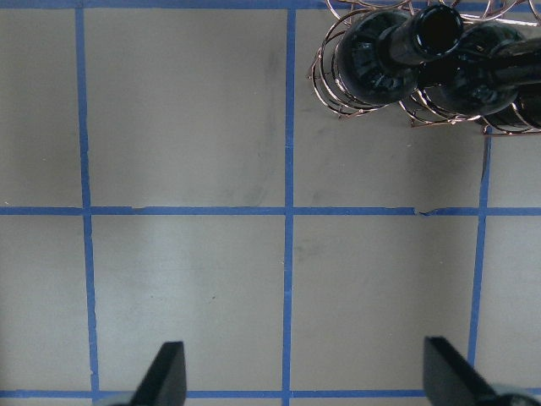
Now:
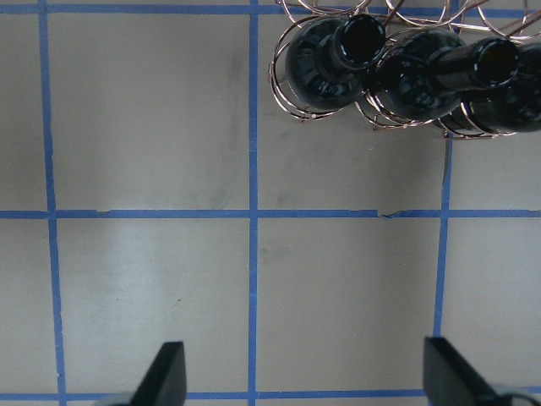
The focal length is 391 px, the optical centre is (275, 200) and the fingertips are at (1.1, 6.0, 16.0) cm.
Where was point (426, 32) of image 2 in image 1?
[479, 26]
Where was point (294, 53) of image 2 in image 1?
[348, 47]
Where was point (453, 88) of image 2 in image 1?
[513, 82]
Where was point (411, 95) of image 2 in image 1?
[466, 89]
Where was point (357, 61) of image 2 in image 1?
[430, 52]
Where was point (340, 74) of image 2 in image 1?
[397, 68]
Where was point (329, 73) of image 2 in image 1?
[385, 66]
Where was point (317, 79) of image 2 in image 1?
[372, 73]
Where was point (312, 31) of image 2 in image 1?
[366, 25]
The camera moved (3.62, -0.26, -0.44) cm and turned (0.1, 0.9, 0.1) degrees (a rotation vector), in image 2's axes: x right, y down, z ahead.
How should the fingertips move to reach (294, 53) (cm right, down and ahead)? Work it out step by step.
Same point in image 1: (348, 47)
Lens distortion: small
With the camera's turn undone = (348, 47) rotated by (-0.1, -0.9, -0.1) degrees = (341, 48)
Parallax in x = 341 − 294 = 47 px
Pixels from centre = 341 − 275 = 66 px
Depth = (focal length × move right − pixels from centre × move ahead) ÷ parallax = (391 × 3.62 − 66 × (-0.44)) ÷ 47 = (1415.42 − (-29.04)) ÷ 47 = 1444.46 ÷ 47 = 30.7 cm
Right of the camera = (x − centre x) × depth ÷ focal length = (294 − 275) × 30.7 ÷ 391 = 1.5 cm
Down from the camera = (y − centre y) × depth ÷ focal length = (53 − 200) × 30.7 ÷ 391 = -11.5 cm
Offset = (right, down, depth) − fingertips = (1.5, -11.5, 30.7) − (1.1, 6.0, 16.0) = (0.4, -17.5, 14.7) cm
Between the fingers? no
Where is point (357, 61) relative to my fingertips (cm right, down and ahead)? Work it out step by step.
Same point in image 1: (430, 52)
Lens distortion: small
With the camera's turn undone = (430, 52) rotated by (-0.1, -0.9, -0.1) degrees = (423, 53)
Parallax in x = 423 − 357 = 66 px
Pixels from centre = 423 − 275 = 148 px
Depth = (focal length × move right − pixels from centre × move ahead) ÷ parallax = (391 × 3.62 − 148 × (-0.44)) ÷ 66 = (1415.42 − (-65.12)) ÷ 66 = 1480.54 ÷ 66 = 22.4 cm
Right of the camera = (x − centre x) × depth ÷ focal length = (357 − 275) × 22.4 ÷ 391 = 4.7 cm
Down from the camera = (y − centre y) × depth ÷ focal length = (61 − 200) × 22.4 ÷ 391 = -8.0 cm
Offset = (right, down, depth) − fingertips = (4.7, -8.0, 22.4) − (1.1, 6.0, 16.0) = (3.6, -14.0, 6.4) cm
Between the fingers? no
